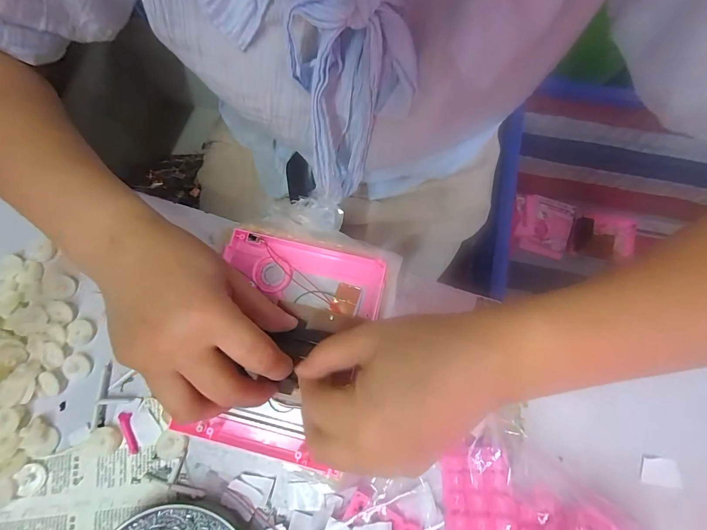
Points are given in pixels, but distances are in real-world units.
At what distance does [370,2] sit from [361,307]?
201 mm

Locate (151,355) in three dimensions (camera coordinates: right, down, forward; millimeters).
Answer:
(-111, 50, 192)

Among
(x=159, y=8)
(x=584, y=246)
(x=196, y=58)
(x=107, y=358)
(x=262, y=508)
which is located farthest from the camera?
(x=584, y=246)

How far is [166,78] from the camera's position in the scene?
80.6 centimetres

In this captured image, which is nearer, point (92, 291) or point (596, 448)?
point (596, 448)

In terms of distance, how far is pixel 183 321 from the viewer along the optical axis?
0.613 ft

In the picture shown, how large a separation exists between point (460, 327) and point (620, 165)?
94.0cm

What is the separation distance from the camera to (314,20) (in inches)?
7.28

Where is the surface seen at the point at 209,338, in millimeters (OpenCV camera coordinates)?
(-79, 40, 191)

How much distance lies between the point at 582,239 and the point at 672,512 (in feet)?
2.841

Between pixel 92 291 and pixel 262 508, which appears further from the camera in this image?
pixel 92 291

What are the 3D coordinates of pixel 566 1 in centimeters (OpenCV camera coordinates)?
(10.2, -12.6, 16.7)

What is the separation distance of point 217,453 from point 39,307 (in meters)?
0.210

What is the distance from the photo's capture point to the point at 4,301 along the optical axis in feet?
1.038

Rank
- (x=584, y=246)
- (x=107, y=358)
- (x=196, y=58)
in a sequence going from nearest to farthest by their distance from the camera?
(x=196, y=58) < (x=107, y=358) < (x=584, y=246)

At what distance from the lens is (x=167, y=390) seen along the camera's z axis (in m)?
0.198

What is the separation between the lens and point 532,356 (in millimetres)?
169

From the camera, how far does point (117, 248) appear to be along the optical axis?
0.674ft

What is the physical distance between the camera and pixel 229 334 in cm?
19.3

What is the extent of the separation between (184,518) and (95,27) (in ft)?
1.219

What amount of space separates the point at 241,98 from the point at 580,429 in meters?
0.380

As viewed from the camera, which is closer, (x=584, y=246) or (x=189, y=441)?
(x=189, y=441)

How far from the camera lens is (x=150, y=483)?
0.285m
